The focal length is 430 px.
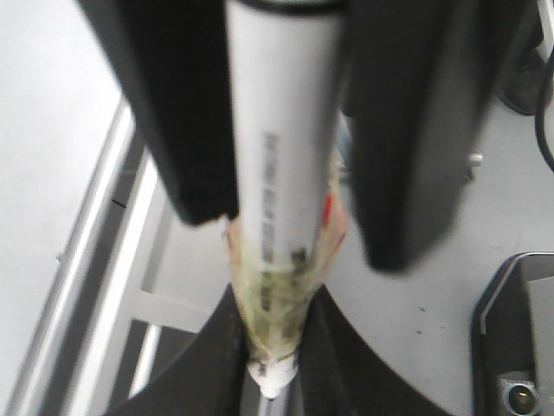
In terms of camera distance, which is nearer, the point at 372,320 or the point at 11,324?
the point at 11,324

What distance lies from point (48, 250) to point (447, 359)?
0.86 m

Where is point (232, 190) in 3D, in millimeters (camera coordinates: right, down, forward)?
(-8, 0, 75)

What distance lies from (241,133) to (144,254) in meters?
0.29

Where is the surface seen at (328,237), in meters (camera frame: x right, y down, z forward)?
(0.012, 0.011, 0.101)

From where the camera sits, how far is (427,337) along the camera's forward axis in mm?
921

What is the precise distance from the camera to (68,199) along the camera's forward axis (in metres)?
0.28

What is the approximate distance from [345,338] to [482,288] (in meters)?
0.96

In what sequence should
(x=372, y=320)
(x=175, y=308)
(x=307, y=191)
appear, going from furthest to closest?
(x=372, y=320), (x=175, y=308), (x=307, y=191)

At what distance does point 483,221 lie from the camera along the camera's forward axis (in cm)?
98.5

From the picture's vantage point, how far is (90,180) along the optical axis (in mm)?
292

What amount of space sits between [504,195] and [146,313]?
2.978 feet

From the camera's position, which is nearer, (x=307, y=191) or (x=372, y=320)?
(x=307, y=191)

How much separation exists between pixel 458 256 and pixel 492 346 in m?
0.23

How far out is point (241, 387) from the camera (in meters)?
0.08

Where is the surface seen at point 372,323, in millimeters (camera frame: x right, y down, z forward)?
(217, 303, 977)

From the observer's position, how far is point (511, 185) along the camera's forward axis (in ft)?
3.26

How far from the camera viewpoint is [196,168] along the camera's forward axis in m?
0.07

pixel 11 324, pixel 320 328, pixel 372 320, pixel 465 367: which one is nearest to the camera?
pixel 320 328

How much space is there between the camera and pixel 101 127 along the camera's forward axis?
304 millimetres

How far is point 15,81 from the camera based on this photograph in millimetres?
245

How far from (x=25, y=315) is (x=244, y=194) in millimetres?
232
